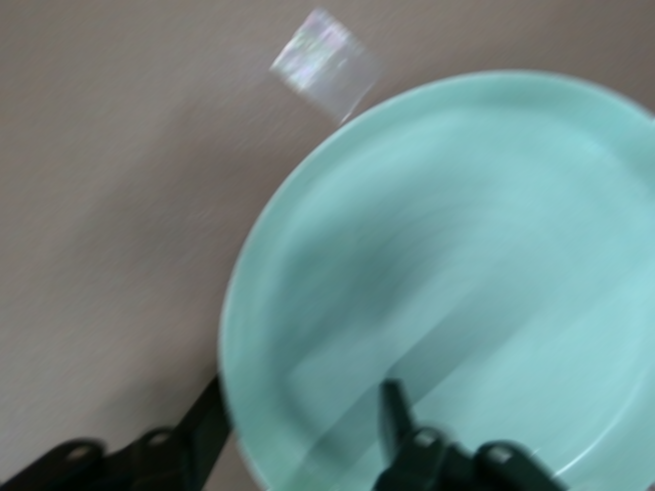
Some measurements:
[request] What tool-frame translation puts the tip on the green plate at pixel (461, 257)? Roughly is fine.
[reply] right by 6 cm, up by 6 cm, back by 1 cm
